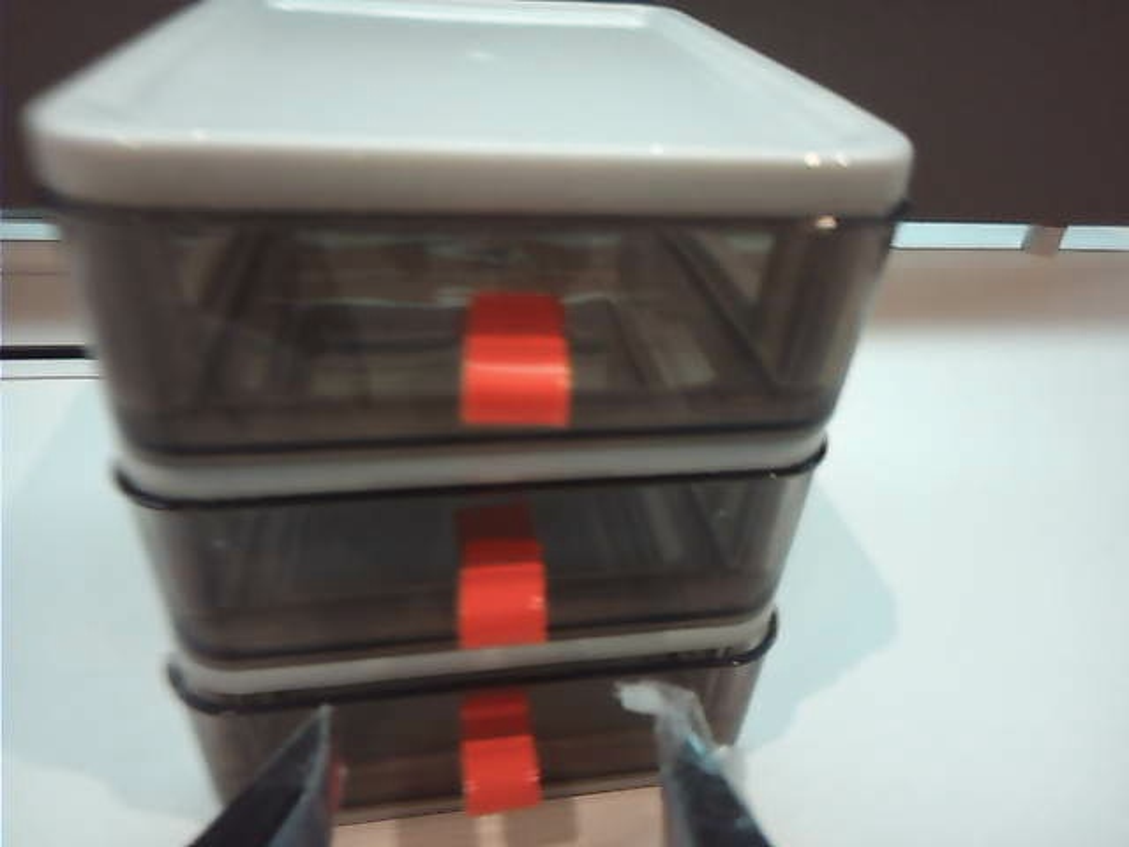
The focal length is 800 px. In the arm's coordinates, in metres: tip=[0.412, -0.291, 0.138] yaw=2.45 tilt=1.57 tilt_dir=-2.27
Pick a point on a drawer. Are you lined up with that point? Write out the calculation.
Drawer: pixel (466, 353)
Where the gripper would land if it went straight down: below the image
Error right in the image ≈ -0.011 m
Error up in the image ≈ 0.046 m
Image right, in the arm's axes = (cos(yaw), sin(yaw)) = (cos(2.45), sin(2.45)) = (-0.770, 0.638)
Image up, in the arm's axes = (-sin(yaw), cos(yaw)) = (-0.638, -0.770)
Move = error right × image right + error up × image up = -0.011 × (-0.770, 0.638) + 0.046 × (-0.638, -0.770) = (-0.021, -0.042) m
Goal = tip + move = (0.412, -0.291) + (-0.021, -0.042) = (0.391, -0.333) m
Distance to move = √((-0.021)² + (-0.042)²) = 0.047 m
Lined up (within 0.02 m)? 0.047 ≥ 0.02, so no
